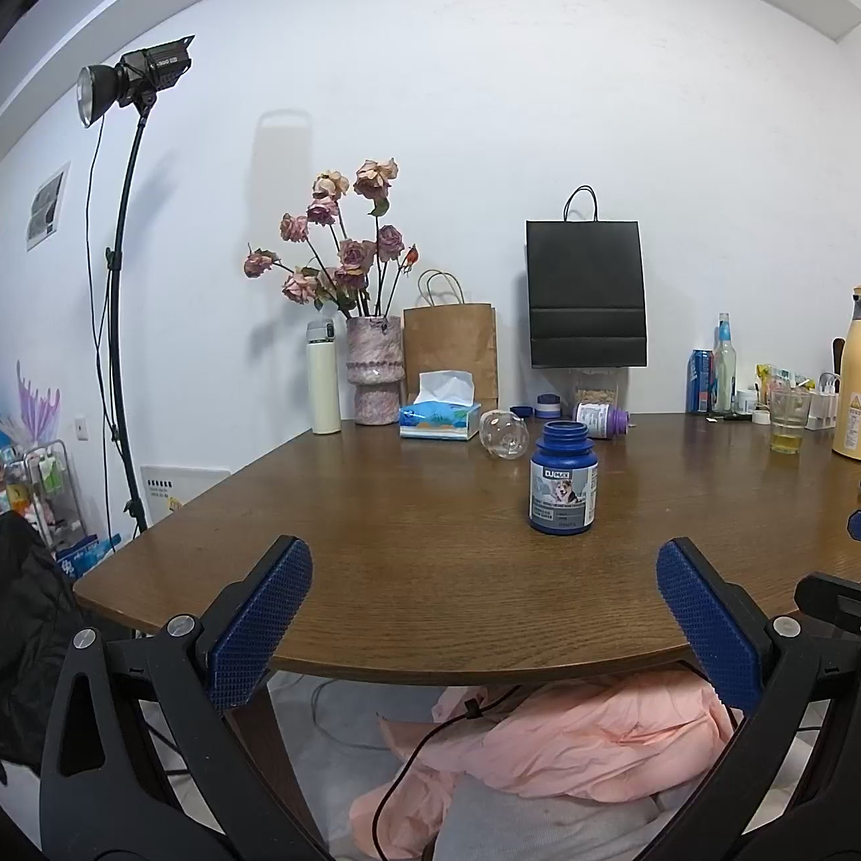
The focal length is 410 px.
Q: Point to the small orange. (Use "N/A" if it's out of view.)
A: N/A
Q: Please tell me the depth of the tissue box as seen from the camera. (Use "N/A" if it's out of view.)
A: 0.726 meters from the camera.
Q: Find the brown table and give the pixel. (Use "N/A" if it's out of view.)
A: (420, 563)
